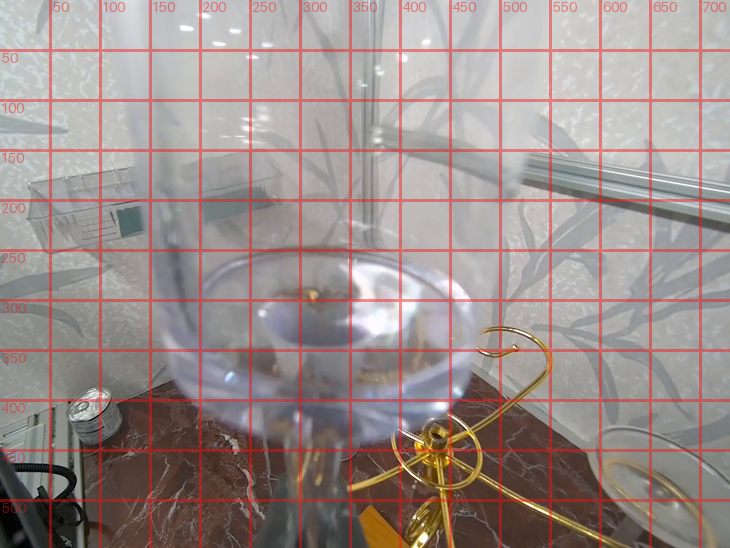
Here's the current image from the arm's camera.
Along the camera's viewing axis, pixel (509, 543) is 49.2 cm out.
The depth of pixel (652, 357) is 55.6 cm.
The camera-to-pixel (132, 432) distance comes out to 58.0 cm.
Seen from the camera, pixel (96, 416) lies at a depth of 53.7 cm.
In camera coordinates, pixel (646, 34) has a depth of 46.7 cm.
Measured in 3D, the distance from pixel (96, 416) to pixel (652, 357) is 86.7 cm.
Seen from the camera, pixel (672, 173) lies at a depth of 48.4 cm.
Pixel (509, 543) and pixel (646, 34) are 60.1 cm apart.
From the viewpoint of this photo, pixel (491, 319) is 74.0 cm away.
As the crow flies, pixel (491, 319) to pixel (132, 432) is 71.7 cm.
